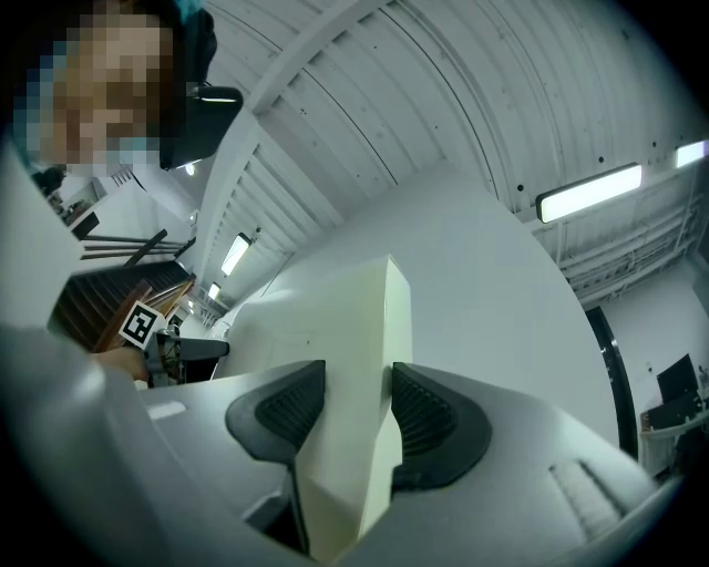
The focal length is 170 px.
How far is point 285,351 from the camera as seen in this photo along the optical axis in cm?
14.2

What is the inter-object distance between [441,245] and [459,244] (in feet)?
0.18

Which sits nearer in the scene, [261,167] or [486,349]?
[486,349]

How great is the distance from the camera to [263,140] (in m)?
1.01

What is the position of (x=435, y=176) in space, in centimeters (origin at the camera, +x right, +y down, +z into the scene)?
(47.8, -63.9, 87.2)

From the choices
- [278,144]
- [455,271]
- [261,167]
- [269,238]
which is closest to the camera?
[455,271]

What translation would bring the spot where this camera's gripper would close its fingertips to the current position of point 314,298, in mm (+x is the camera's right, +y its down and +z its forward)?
(-31, -38, 38)

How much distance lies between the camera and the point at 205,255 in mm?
2608

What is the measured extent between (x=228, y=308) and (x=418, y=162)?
576.9 cm

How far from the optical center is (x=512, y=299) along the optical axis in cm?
23.0

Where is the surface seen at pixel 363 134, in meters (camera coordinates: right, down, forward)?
(0.049, -1.139, 1.055)

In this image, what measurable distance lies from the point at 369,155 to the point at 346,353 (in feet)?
4.92

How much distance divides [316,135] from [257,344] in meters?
1.62

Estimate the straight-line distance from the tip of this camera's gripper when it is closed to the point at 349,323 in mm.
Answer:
26

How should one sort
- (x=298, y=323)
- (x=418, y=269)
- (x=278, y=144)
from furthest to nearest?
(x=278, y=144) → (x=418, y=269) → (x=298, y=323)

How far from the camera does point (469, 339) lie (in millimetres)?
244

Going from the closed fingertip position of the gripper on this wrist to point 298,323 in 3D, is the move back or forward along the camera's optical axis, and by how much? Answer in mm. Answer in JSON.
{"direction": "forward", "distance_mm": 38}

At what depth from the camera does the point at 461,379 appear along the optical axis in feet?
0.24

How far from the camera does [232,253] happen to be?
1.94m

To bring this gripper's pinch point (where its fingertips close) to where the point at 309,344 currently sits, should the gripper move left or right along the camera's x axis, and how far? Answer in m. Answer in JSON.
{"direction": "left", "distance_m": 0.033}

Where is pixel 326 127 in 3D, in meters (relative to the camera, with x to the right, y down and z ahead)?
(-0.253, -1.237, 1.059)

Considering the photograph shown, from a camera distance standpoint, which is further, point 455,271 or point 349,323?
point 455,271

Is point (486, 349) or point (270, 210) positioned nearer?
point (486, 349)

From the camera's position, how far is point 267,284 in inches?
77.59

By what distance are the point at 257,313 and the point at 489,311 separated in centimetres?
36.6

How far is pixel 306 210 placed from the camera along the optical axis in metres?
1.70

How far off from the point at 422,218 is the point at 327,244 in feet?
2.77
